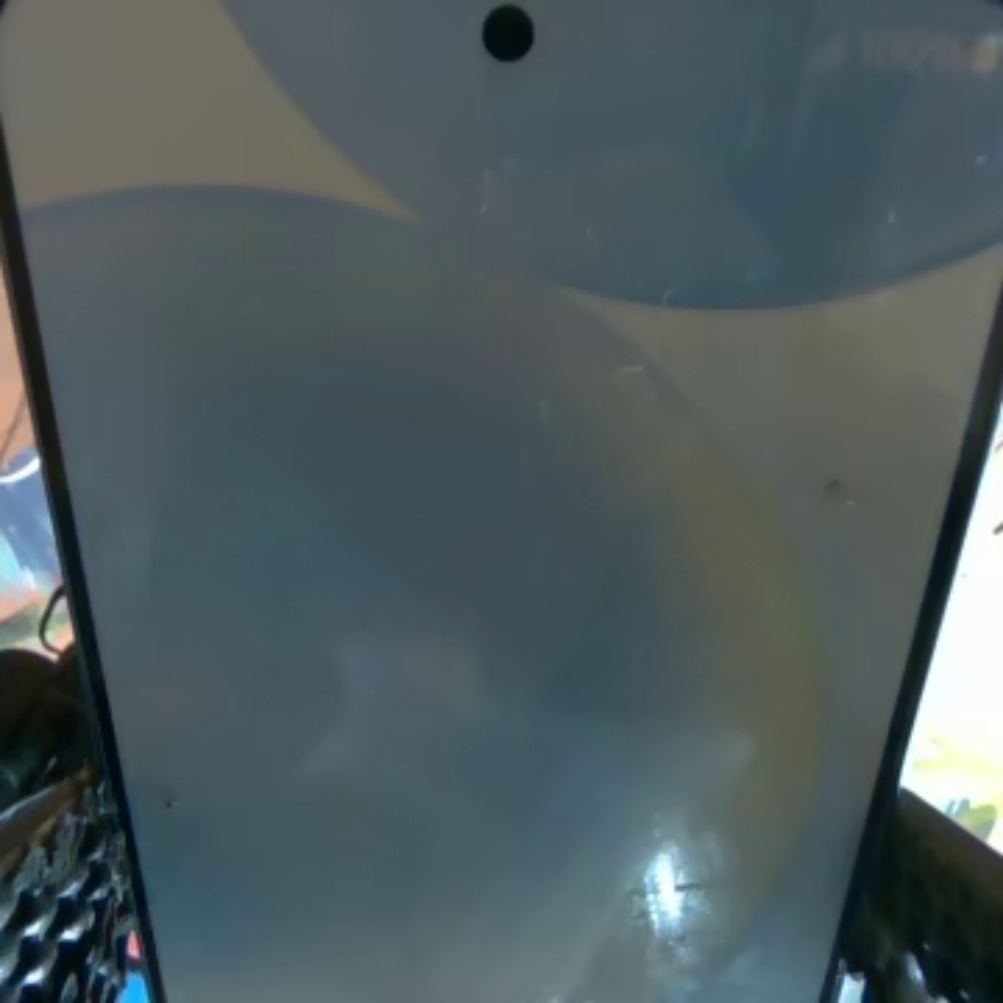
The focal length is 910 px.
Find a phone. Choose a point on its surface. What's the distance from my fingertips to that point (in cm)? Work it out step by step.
Where the fingertips would meet: pixel (506, 823), depth ≈ 9.5 cm
Phone: pixel (514, 502), depth ≈ 7.2 cm
Forward = object depth − fingertip depth = 7.2 − 9.5 = -2.3 cm
Right of the fingertips ≈ 0.1 cm
Down from the fingertips ≈ -3.4 cm
Straight-line distance = √(forward² + right² + down²) = √((-2.3)² + 0.1² + (-3.4)²) = 4.1 cm
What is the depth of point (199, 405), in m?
0.070
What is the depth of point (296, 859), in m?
0.087
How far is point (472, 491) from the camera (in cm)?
7.2
